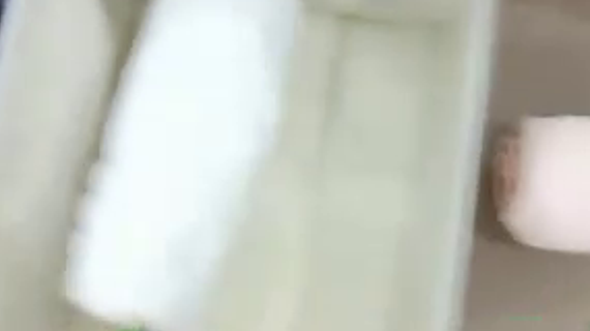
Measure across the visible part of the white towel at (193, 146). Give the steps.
True span ≈ 8.9 cm
Endpoints: (108, 118), (266, 170)
Span in pixels = √((266 - 108)² + (170 - 118)²) = 166 px
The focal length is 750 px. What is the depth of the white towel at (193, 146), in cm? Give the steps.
Distance = focal length × true span / span in pixels = 750 × 8.9 / 166 = 40.2 cm
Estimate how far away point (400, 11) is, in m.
0.452
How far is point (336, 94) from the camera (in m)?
0.457
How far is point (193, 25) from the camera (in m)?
0.388
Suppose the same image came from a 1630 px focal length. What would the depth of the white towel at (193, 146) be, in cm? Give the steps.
Distance = focal length × true span / span in pixels = 1630 × 8.9 / 166 = 87.4 cm
